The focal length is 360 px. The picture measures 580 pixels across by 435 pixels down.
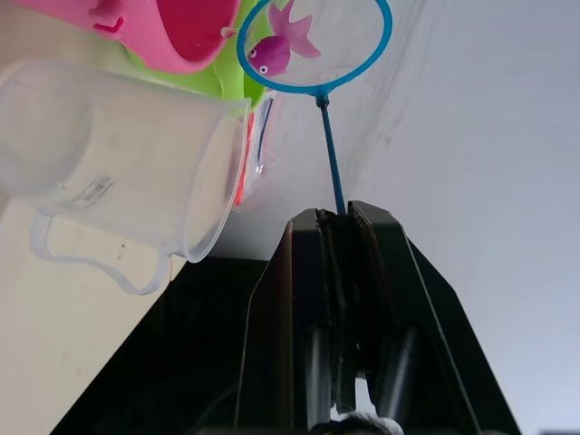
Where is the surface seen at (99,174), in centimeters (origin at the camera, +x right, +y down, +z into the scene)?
(-9.4, -2.0, 17.5)

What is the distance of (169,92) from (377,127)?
24.84 inches

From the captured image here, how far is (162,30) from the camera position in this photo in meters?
0.140

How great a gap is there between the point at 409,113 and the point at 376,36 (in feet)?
2.006

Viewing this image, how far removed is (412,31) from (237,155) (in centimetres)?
59.6

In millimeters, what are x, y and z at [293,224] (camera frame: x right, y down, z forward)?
(1, 2, 76)

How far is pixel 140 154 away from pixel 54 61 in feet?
0.240

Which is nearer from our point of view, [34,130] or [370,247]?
[370,247]

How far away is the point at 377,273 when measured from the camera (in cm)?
6.3

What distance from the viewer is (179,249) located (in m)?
0.185

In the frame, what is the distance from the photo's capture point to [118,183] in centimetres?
17.4

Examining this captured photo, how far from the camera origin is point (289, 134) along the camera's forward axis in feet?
2.564

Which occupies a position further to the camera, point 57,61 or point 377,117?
point 377,117

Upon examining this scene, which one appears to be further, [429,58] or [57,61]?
[429,58]

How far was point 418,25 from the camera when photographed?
0.660m

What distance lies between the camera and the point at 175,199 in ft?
0.559

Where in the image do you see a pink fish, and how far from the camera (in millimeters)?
(280, 47), 179 millimeters

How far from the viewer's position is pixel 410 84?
70.8 centimetres
